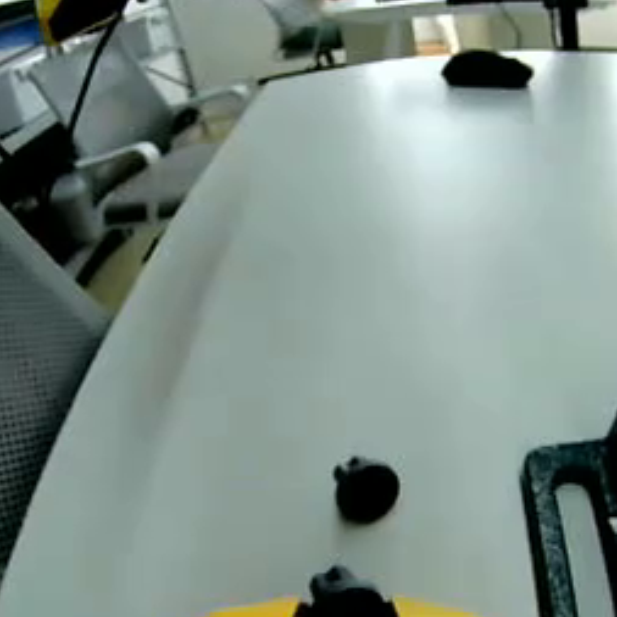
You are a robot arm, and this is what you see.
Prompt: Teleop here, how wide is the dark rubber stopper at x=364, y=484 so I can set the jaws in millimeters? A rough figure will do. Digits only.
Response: 17

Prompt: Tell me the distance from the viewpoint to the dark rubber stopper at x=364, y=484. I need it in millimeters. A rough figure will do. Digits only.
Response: 140

